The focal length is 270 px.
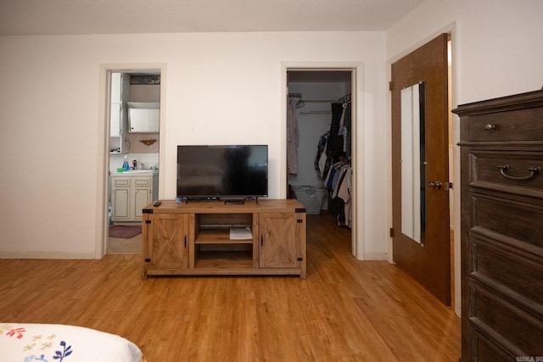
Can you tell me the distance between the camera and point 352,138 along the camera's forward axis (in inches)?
117

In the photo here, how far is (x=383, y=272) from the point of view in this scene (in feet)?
8.48

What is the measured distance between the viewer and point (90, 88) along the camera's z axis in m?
2.92

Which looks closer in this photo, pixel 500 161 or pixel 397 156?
pixel 500 161

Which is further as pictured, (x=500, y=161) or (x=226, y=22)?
(x=226, y=22)

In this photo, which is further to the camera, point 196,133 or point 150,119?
point 150,119

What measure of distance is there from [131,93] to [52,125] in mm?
2066

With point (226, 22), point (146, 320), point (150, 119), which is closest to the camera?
point (146, 320)

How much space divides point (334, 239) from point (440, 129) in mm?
1983

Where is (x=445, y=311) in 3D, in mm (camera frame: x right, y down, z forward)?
(1223, 917, 1905)

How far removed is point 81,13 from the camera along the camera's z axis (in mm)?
2482

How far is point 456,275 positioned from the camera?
76.2 inches

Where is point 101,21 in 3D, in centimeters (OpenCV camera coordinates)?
(-165, -155, 263)

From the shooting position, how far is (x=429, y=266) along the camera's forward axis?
7.20 feet

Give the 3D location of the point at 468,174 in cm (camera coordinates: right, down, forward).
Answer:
(84, -3, 116)

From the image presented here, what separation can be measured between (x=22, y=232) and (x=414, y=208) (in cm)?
400

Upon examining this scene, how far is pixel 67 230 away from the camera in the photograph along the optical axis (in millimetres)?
2928

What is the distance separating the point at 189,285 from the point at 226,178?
39.7 inches

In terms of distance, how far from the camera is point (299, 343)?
1.56 meters

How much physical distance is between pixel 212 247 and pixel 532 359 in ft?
8.14

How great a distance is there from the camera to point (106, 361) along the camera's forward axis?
67 cm

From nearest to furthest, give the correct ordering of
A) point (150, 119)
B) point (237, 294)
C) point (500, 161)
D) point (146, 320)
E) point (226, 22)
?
point (500, 161)
point (146, 320)
point (237, 294)
point (226, 22)
point (150, 119)

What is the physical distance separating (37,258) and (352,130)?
366cm
